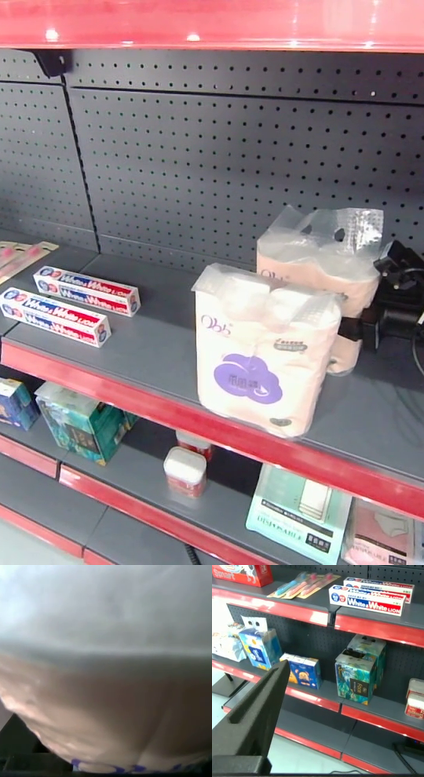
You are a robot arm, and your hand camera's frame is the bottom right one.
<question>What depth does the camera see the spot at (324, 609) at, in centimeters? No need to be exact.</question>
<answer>It's roughly 53 cm from the lens.</answer>
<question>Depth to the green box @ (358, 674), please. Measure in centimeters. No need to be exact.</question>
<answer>Depth: 65 cm.</answer>
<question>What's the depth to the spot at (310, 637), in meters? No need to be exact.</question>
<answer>0.94 m from the camera.</answer>
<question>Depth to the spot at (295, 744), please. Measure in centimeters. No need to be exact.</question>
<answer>It's 109 cm away.</answer>
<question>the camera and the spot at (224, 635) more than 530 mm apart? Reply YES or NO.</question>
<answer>YES.</answer>
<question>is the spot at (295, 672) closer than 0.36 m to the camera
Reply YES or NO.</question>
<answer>NO.</answer>
